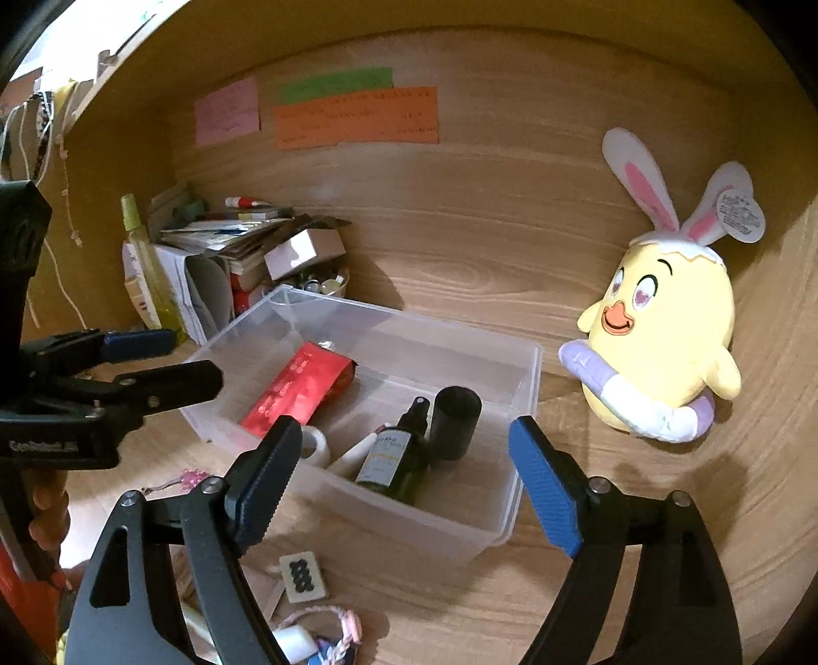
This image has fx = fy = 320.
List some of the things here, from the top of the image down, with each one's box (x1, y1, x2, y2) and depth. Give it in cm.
orange paper note: [274, 87, 439, 150], 27.1 cm
yellow glass bottle: [121, 194, 187, 345], 31.6 cm
small white box: [264, 229, 346, 280], 32.4 cm
clear plastic bin: [183, 286, 542, 562], 29.8 cm
red packet: [241, 342, 355, 438], 27.9 cm
white tube: [599, 374, 699, 443], 16.7 cm
black cylinder: [428, 386, 482, 464], 16.2 cm
dark glass bottle: [355, 396, 430, 505], 18.7 cm
white tube: [327, 424, 392, 478], 21.9 cm
white tape roll: [301, 426, 331, 468], 21.5 cm

